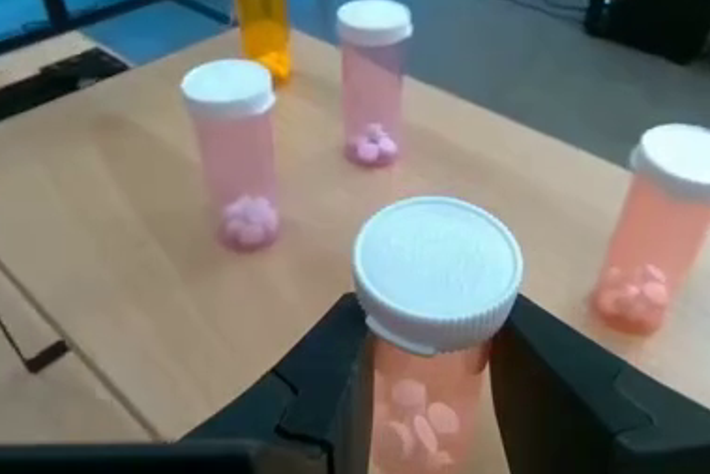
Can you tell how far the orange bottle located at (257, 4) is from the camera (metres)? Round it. About 0.27m.
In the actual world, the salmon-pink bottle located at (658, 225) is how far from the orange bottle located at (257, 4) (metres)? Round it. About 0.20m.
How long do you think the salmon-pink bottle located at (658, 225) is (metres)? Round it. About 0.06m.
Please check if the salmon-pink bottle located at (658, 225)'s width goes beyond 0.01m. Yep.
